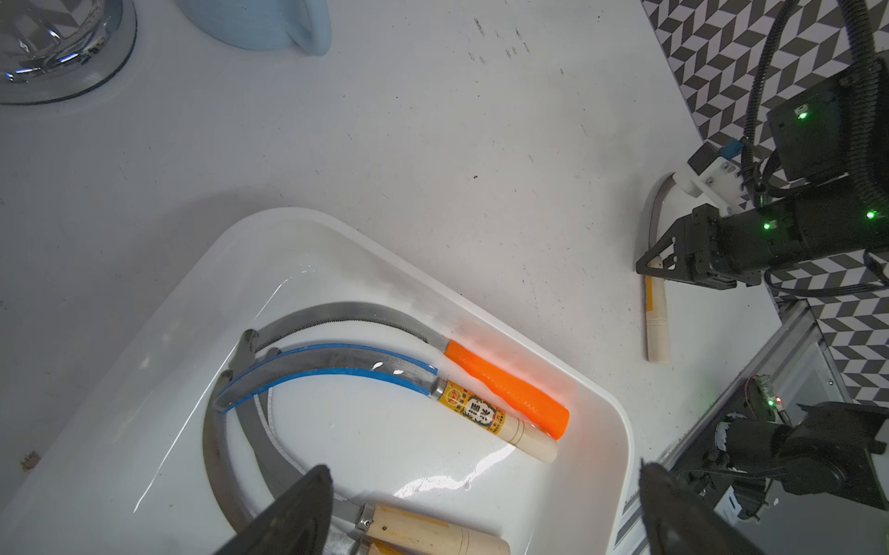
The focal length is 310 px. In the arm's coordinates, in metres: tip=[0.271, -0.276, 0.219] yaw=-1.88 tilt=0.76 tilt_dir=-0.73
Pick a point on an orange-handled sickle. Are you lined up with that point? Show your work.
Orange-handled sickle: pixel (505, 389)
Going straight down, the gripper lands at: (387, 401)
Error right in the image ≈ 0.109 m
Error up in the image ≈ 0.008 m
Image right, in the arm's axes = (cos(yaw), sin(yaw)) = (cos(-1.88), sin(-1.88)) = (-0.304, -0.953)
Image up, in the arm's axes = (-sin(yaw), cos(yaw)) = (0.953, -0.304)
Move = error right × image right + error up × image up = 0.109 × (-0.304, -0.953) + 0.008 × (0.953, -0.304) = (-0.026, -0.106) m
Goal = tip + move = (0.271, -0.276) + (-0.026, -0.106) = (0.245, -0.382) m
Distance to move = √((-0.026)² + (-0.106)²) = 0.109 m
Lined up (within 0.02 m)? 0.109 ≥ 0.02, so no
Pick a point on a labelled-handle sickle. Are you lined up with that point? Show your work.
Labelled-handle sickle: pixel (473, 409)
Going straight down, the gripper lands at: (387, 401)
Error right in the image ≈ 0.072 m
Error up in the image ≈ -0.006 m
Image right, in the arm's axes = (cos(yaw), sin(yaw)) = (cos(-1.88), sin(-1.88)) = (-0.304, -0.953)
Image up, in the arm's axes = (-sin(yaw), cos(yaw)) = (0.953, -0.304)
Move = error right × image right + error up × image up = 0.072 × (-0.304, -0.953) + (-0.006) × (0.953, -0.304) = (-0.028, -0.067) m
Goal = tip + move = (0.271, -0.276) + (-0.028, -0.067) = (0.243, -0.343) m
Distance to move = √((-0.028)² + (-0.067)²) = 0.073 m
Lined up (within 0.02 m)? 0.073 ≥ 0.02, so no
